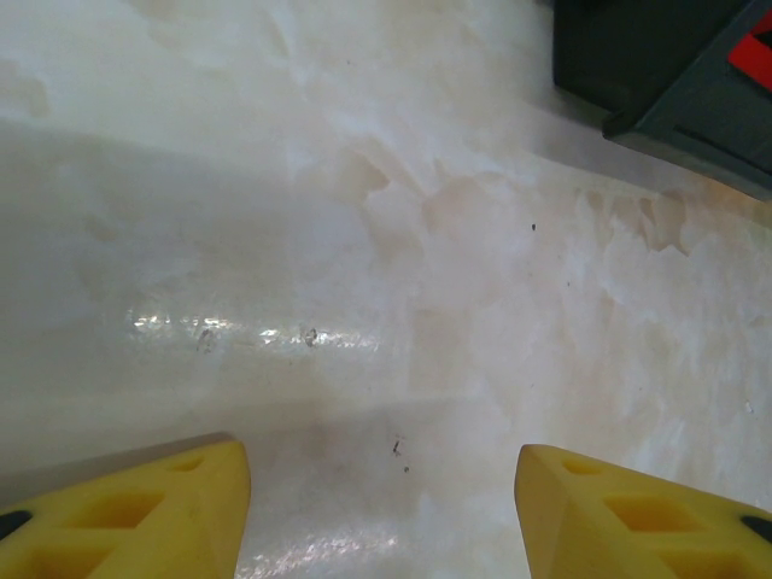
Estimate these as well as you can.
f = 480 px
For alignment with the black bin @ (x=651, y=62), the direction of travel is right.
Viewed through the wrist-mounted camera, the black bin @ (x=651, y=62) is displaced vertically from the gripper's boresight by 7.2cm up.
Ignoring sideways offset, the black bin @ (x=651, y=62) is ahead of the fingertips along the approach axis by 6.9cm.
